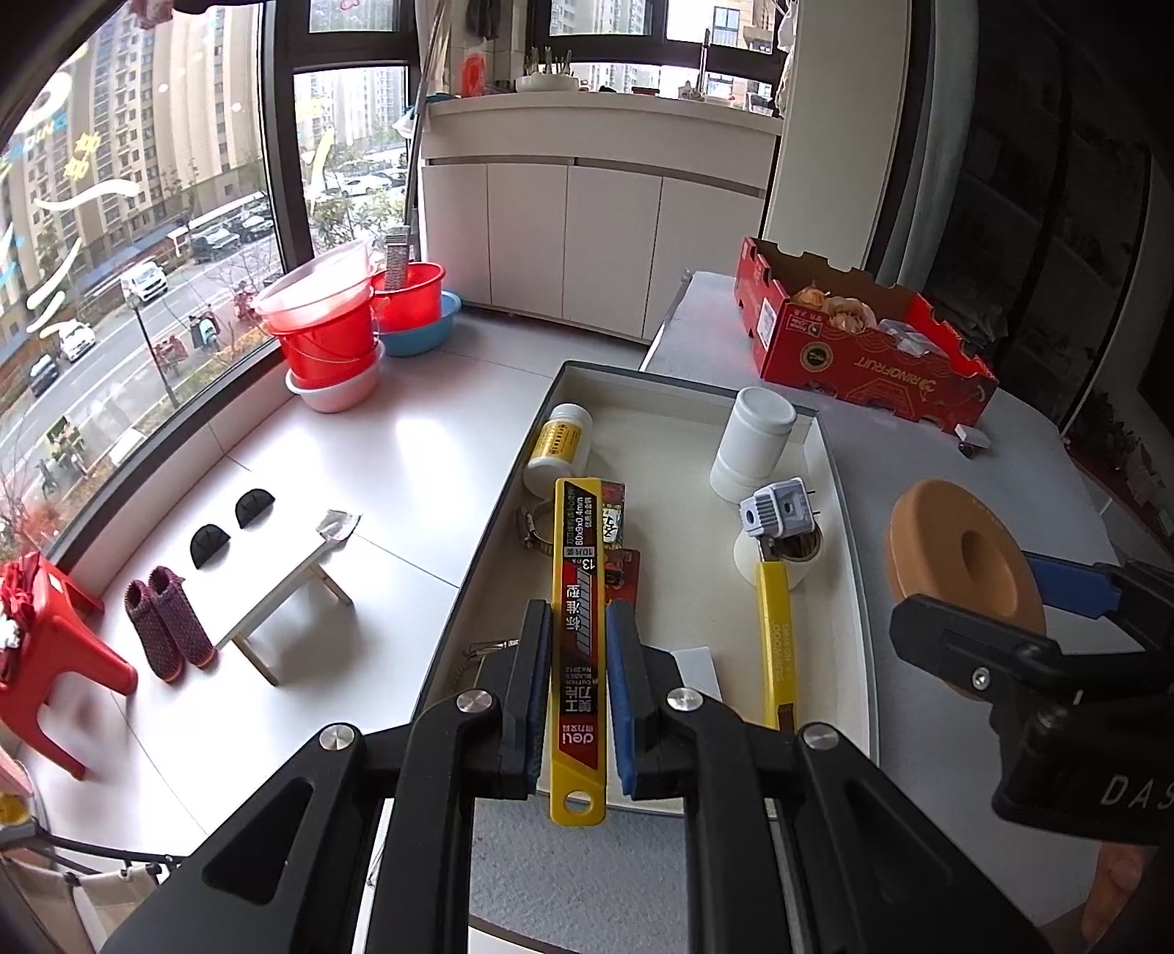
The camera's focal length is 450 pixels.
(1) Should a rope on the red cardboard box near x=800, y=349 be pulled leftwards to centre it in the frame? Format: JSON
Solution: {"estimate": "yes"}
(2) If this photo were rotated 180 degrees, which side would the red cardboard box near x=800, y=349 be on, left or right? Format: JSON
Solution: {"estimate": "left"}
